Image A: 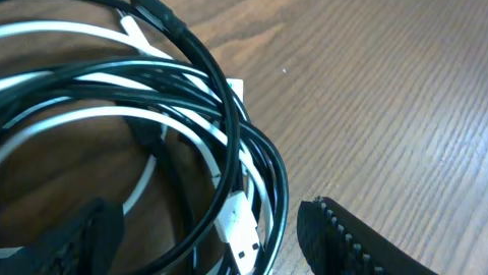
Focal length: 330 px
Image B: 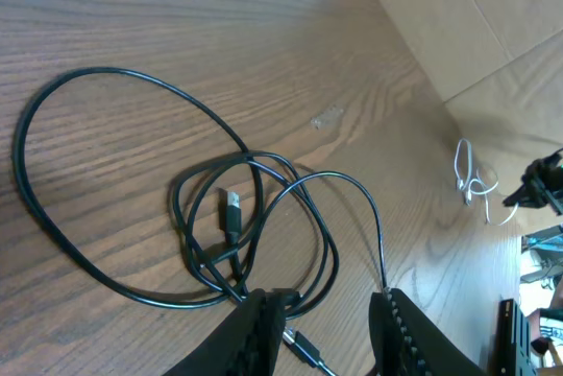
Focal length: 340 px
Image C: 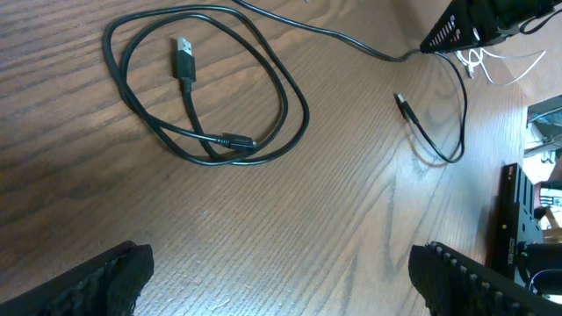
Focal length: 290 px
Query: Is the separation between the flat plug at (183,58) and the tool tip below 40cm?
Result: yes
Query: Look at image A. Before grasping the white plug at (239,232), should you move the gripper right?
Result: yes
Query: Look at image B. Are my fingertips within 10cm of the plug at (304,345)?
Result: no
